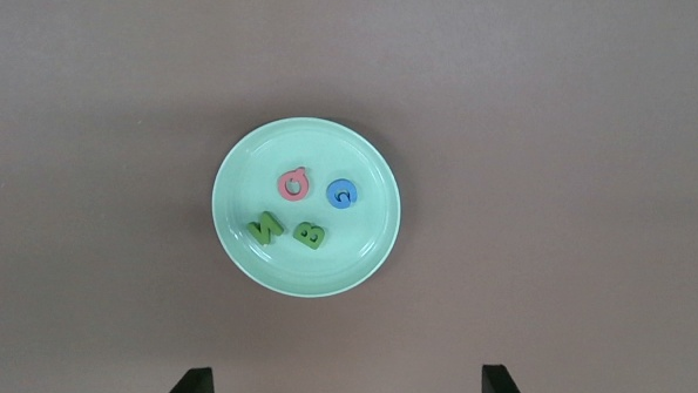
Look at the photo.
Operator: How close are the fingertips to the mint plate at (x=353, y=259), distance-wise? Reply in plain English.
Robot: The fingertips are 0.350m from the mint plate at (x=353, y=259).
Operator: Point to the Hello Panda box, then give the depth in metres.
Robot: There isn't a Hello Panda box in this view.
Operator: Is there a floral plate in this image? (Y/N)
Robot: N
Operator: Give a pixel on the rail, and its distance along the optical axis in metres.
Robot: I don't see a rail.
